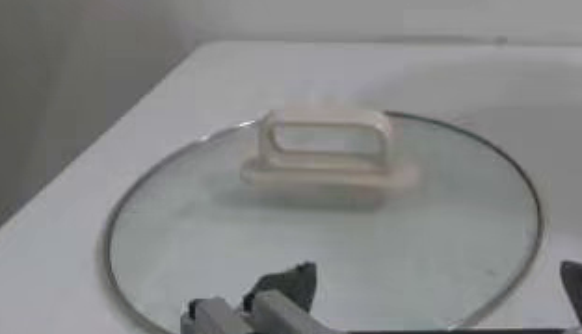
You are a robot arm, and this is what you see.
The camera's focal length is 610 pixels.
what depth is pixel x=467, y=256 at
Measure in centimeters. Answer in JSON.
=> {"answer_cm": 35.8}
What's the depth to pixel x=131, y=244, in centimeters? Answer in JSON.
=> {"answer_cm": 40.9}
Range to pixel x=542, y=318, in centimeters? Answer in JSON.
=> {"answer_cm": 31.1}
